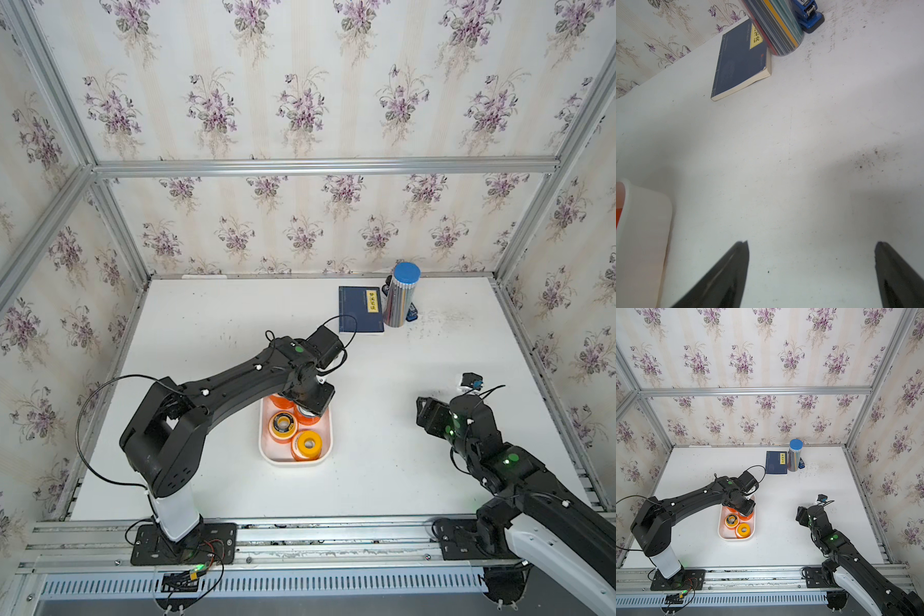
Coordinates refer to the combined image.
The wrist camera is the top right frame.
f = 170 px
**From the camera, how far is the small blue stapler at x=807, y=13?**
Approximately 0.270 m.

**how far is it the dark blue booklet at x=740, y=61 to the small blue stapler at x=807, y=13**
Looks like 0.146 m.

**i need the depth for the dark blue booklet at x=740, y=61**
Looks like 0.351 m.

**So how far is pixel x=753, y=222 from pixel x=651, y=174?**
I get 0.266 m.

**What's the depth of pixel x=753, y=222 in this frame?**
It's 0.217 m away.

